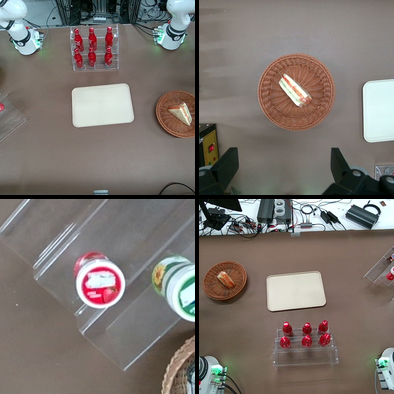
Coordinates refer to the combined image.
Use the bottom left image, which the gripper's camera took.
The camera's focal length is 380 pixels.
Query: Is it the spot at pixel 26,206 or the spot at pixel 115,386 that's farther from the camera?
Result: the spot at pixel 115,386
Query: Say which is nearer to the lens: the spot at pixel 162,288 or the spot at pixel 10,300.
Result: the spot at pixel 162,288
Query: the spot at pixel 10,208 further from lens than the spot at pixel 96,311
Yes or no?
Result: yes
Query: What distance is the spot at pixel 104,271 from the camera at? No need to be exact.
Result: ~17 inches
